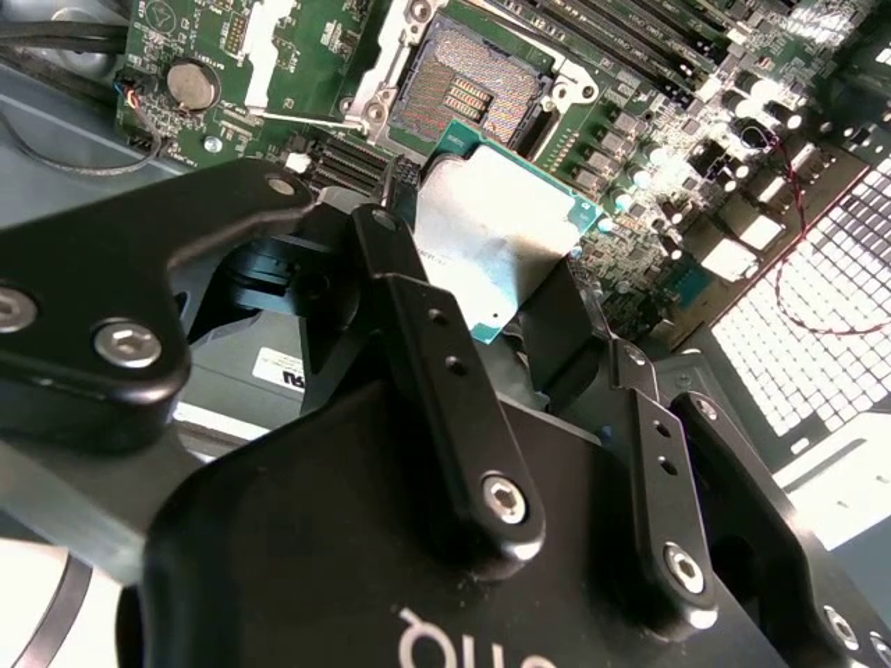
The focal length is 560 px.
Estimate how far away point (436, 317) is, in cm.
9.4
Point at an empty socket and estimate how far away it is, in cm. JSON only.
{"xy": [467, 84], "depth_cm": 25.0}
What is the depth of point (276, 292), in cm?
11.2
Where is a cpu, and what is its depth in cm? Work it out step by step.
Pixel: (501, 230)
Edges: (417, 194), (543, 276)
Apparent size = sqrt((543 - 417)**2 + (276 - 194)**2) = 150 px
Actual size ~ 4.3 cm
Distance from the camera = focal length * actual size / apparent size = 560 * 4.3 / 150 = 16.1 cm
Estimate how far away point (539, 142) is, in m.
0.265
